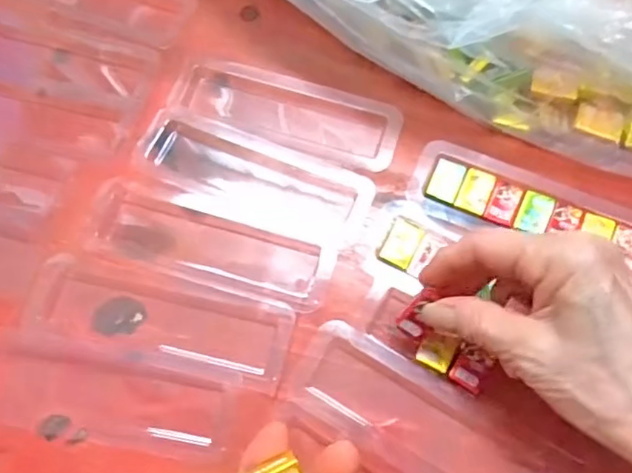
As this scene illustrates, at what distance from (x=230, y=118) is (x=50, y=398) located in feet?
0.607

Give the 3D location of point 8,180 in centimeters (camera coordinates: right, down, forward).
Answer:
(-17.9, -3.2, 32.4)

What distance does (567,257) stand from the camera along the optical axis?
214 mm

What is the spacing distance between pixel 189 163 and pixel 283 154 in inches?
2.19

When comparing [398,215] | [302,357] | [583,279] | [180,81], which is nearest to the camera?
[583,279]

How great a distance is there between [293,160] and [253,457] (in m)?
0.172

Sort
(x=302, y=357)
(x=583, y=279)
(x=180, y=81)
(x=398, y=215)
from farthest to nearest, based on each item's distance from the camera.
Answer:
1. (x=180, y=81)
2. (x=398, y=215)
3. (x=302, y=357)
4. (x=583, y=279)

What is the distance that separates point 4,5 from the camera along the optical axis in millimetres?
376

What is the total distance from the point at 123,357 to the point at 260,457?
0.106 meters

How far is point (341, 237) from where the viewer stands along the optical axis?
311 millimetres

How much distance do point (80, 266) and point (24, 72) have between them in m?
0.138

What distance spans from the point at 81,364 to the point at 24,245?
77mm

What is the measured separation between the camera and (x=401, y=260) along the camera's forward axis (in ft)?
0.986

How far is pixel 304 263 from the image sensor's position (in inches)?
12.09

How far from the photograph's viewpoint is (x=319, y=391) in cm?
28.0

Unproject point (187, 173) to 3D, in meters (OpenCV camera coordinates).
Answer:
(-0.075, -0.037, 0.325)

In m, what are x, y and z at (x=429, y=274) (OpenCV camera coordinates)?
(0.053, 0.018, 0.263)

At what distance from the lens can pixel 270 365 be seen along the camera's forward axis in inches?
11.12

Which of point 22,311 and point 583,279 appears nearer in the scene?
point 583,279

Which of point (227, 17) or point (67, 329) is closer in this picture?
point (67, 329)

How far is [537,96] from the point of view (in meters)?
0.319

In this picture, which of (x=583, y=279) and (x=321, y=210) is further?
(x=321, y=210)

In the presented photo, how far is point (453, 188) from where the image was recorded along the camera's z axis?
1.039 feet
